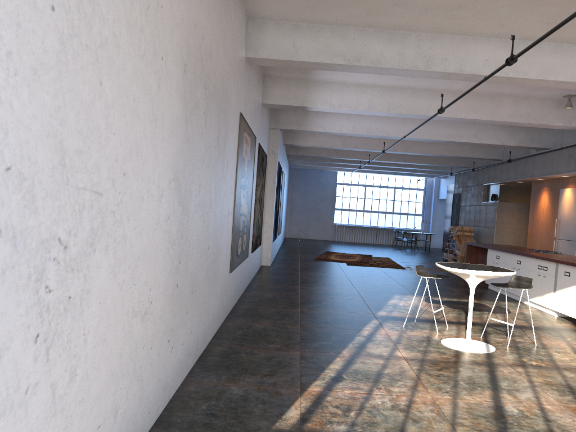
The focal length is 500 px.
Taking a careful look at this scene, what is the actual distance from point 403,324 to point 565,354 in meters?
2.01

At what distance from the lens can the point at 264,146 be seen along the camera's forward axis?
35.5ft

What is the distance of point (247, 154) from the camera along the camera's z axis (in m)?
7.62

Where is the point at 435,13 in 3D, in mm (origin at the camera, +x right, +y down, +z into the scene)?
(1521, -2586, 6029)

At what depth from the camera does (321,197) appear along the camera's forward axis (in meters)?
25.6

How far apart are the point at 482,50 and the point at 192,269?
4.98 m

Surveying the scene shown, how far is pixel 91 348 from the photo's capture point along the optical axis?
85.7 inches

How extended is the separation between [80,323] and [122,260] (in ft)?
1.66

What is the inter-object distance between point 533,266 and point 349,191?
55.7 ft

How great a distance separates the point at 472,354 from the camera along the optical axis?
5570 mm

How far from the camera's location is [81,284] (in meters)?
2.03

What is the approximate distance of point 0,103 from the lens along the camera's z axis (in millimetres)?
1408

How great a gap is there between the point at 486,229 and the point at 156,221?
14336 millimetres

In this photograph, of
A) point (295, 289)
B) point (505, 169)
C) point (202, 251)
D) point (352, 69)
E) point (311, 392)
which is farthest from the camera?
point (505, 169)

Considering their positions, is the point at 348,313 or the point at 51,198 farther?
the point at 348,313

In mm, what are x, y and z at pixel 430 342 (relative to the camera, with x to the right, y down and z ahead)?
(1456, 1389, 5995)

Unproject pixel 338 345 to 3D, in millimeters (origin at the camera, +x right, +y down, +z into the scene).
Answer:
(334, 1324, 5581)

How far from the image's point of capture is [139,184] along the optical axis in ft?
8.77

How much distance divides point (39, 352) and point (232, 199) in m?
4.72

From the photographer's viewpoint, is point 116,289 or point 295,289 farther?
point 295,289

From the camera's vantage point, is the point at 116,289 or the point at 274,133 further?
the point at 274,133

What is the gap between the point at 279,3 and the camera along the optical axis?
6069mm

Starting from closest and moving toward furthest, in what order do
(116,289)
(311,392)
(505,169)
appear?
(116,289) < (311,392) < (505,169)
